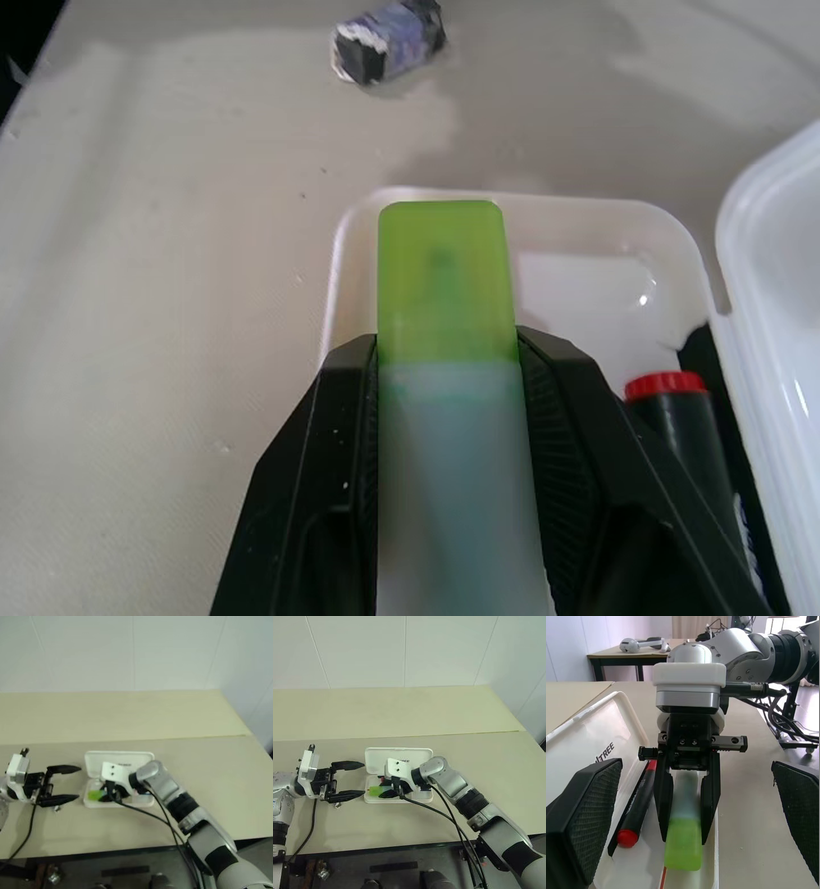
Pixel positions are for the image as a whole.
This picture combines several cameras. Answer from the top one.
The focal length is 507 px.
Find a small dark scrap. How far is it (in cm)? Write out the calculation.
Position in the image: (386, 37)
Opposite edges: (332, 63), (443, 22)
Size in the image = √((443 - 332)² + (63 - 22)²) = 118 px
True size ≈ 4.3 cm
Depth = focal length · true size / size in the image = 507 · 4.3 / 118 = 18.5 cm
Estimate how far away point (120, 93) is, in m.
0.178
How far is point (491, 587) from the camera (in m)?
0.074
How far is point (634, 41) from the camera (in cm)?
19.7
